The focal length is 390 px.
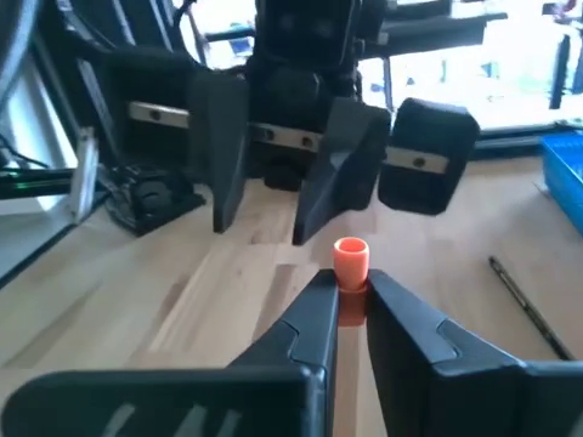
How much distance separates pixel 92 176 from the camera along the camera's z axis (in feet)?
1.958

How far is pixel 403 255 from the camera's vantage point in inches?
14.66

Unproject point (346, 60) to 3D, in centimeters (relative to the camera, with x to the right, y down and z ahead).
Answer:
(3.0, -8.6, 21.2)

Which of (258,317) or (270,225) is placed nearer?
(258,317)

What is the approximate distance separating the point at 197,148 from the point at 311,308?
0.135 metres

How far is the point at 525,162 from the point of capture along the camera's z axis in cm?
49.1

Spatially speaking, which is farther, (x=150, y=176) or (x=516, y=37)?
(x=516, y=37)

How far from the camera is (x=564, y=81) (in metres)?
2.023

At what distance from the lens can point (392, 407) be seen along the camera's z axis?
75 millimetres

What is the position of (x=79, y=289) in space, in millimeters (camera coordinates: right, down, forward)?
(-220, 74, 422)

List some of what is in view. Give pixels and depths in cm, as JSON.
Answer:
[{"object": "dark thin stick", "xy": [531, 311], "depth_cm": 28.3}, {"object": "short orange-pink eraser", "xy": [352, 260], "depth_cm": 9.7}]

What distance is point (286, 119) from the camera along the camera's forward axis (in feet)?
0.710

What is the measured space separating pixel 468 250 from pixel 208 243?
27.8cm

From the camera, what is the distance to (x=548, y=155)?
1.328 ft

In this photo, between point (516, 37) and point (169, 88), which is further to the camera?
point (516, 37)

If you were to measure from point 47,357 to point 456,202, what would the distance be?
16.76 inches

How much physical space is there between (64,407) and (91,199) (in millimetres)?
622

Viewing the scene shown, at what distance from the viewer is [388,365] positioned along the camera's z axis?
77mm
